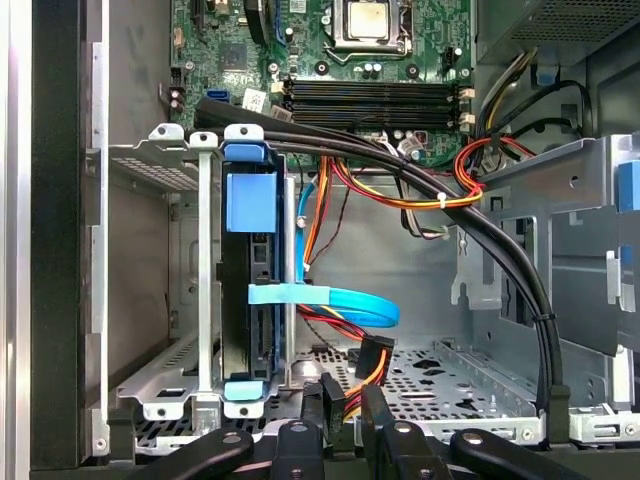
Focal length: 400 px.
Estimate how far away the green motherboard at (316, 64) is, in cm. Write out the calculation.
Physical size ≈ 24.3 cm
Endpoints: (172, 64), (471, 64)
Size in the image = 471 − 172 = 299 px
Depth = focal length × physical size ÷ size in the image = 400 × 24.3 ÷ 299 = 32.5 cm
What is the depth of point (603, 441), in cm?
17.3
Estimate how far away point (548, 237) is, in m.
0.23
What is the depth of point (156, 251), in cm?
29.2
